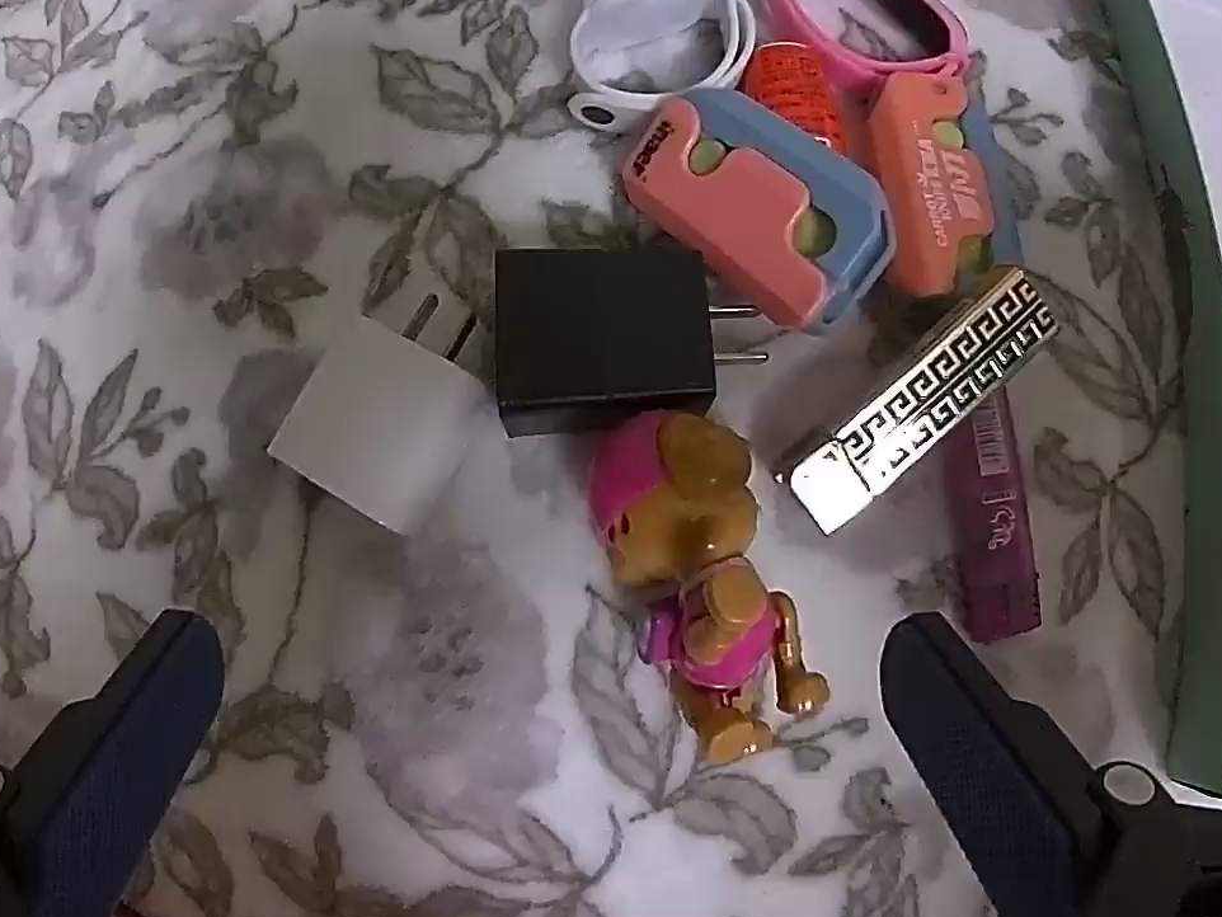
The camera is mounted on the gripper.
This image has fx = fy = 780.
In terms of distance to the camera, between the purple stick-shaped case at pixel (x=996, y=527) and the white watch at pixel (x=659, y=45) the larger belongs to the white watch.
In terms of distance to the camera, between the gold patterned lighter at pixel (x=926, y=400) and the pink watch at pixel (x=863, y=13) the larger belongs to the pink watch.
In terms of distance to the camera, between the floral blanket at pixel (x=43, y=159) and the black plug adapter at pixel (x=605, y=343) the larger belongs to the floral blanket.
The segment joining the purple stick-shaped case at pixel (x=996, y=527) and the white plug adapter at pixel (x=380, y=432) has a length of 5.9 inches.
